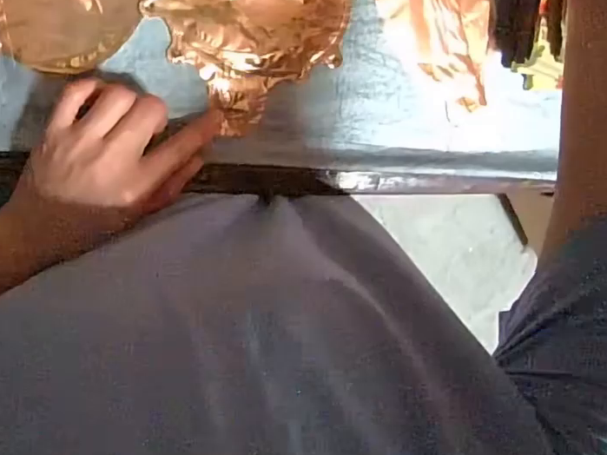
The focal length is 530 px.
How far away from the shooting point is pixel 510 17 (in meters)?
0.41

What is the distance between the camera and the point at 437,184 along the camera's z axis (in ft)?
1.45

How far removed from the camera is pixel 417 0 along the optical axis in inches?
15.10

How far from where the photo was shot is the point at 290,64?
36.9cm

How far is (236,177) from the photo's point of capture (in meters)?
0.38

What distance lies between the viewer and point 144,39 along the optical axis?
1.082 ft

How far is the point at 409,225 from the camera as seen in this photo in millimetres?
1503

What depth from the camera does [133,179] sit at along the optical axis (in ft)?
1.02

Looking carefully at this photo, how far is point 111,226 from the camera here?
0.31 m

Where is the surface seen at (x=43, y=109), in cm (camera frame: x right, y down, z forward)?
(-17.5, -7.9, 32.3)

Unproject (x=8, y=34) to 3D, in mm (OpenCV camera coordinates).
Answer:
(-190, -126, 294)

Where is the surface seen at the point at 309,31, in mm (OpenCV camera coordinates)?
(9, -137, 365)
